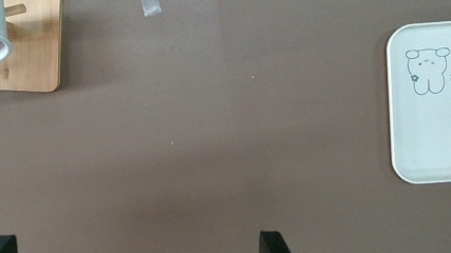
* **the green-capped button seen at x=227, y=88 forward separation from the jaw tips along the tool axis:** not visible
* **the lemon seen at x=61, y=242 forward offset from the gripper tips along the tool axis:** not in the image
